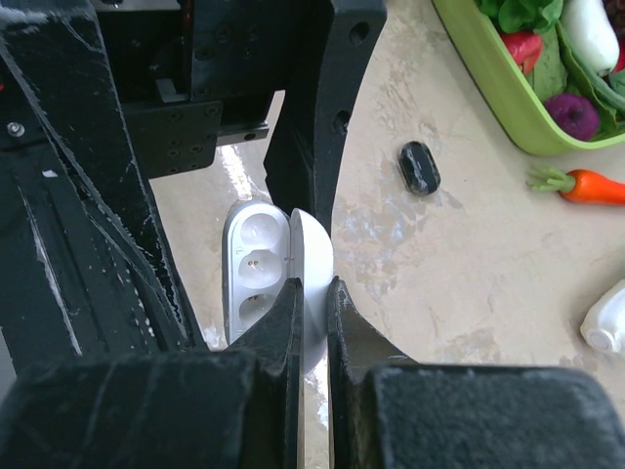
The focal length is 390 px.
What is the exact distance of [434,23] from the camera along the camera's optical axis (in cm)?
53.1

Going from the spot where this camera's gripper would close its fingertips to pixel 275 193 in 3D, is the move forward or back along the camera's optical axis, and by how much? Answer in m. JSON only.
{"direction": "forward", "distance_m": 0.032}

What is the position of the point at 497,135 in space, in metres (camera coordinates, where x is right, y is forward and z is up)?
(0.240, 0.516, 0.142)

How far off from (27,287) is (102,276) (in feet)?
0.197

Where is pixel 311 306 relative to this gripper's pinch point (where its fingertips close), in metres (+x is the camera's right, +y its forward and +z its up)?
(-0.002, -0.016, -0.005)

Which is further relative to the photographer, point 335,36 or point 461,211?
point 461,211

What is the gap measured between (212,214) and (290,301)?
0.307 metres

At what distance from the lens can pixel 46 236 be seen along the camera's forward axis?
35.2cm

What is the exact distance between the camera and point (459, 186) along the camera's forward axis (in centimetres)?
48.3

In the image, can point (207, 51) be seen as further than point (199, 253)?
No

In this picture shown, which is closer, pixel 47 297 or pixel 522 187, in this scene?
pixel 47 297

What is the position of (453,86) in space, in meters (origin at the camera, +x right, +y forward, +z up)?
(0.180, 0.516, 0.208)

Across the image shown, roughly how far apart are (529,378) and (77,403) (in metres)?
0.038

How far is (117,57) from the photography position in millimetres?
118

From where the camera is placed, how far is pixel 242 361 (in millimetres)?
37

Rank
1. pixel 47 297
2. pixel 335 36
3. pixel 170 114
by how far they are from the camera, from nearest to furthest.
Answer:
pixel 335 36 → pixel 170 114 → pixel 47 297

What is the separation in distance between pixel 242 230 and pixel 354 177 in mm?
322

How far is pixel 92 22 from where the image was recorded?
0.088 m

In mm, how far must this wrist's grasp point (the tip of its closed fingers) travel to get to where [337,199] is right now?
297

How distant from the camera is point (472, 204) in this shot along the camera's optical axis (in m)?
0.482

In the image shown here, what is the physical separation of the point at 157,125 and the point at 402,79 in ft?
1.398

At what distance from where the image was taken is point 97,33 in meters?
0.090

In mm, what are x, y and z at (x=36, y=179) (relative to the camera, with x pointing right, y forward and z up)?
(-270, 361, 58)

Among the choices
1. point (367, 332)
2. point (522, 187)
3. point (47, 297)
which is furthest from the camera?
point (522, 187)

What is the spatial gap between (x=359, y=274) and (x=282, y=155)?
0.914ft

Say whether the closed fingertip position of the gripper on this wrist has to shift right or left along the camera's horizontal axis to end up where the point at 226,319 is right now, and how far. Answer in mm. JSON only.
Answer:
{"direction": "left", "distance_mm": 35}

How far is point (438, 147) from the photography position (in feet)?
1.602
